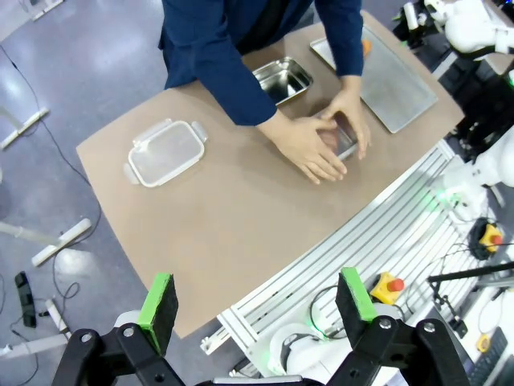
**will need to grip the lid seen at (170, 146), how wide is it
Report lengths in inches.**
7.6 inches

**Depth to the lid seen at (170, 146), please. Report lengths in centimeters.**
73.5 centimeters

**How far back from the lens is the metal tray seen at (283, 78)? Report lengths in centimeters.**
83.5 centimeters

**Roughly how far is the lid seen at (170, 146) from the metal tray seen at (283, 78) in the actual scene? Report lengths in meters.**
0.395 meters

